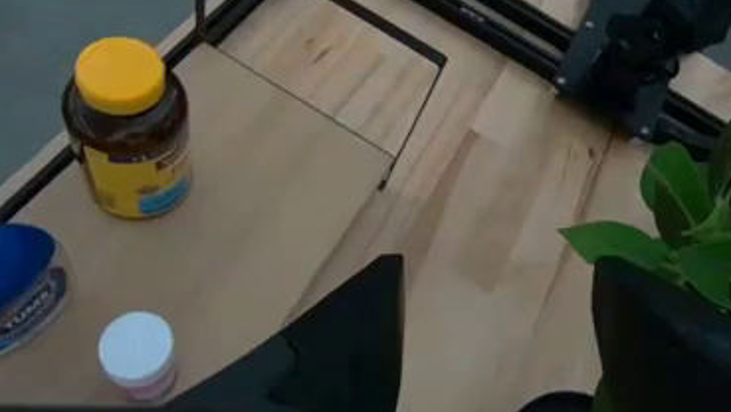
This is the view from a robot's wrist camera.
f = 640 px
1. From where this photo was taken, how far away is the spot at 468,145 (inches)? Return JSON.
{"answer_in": 25.2}
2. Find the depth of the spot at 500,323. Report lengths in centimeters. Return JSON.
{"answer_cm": 55.8}
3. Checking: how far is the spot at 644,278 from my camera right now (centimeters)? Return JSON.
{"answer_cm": 9.1}
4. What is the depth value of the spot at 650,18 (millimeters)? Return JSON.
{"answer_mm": 596}
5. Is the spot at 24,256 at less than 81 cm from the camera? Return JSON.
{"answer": true}
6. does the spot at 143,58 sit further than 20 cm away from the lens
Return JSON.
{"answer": true}
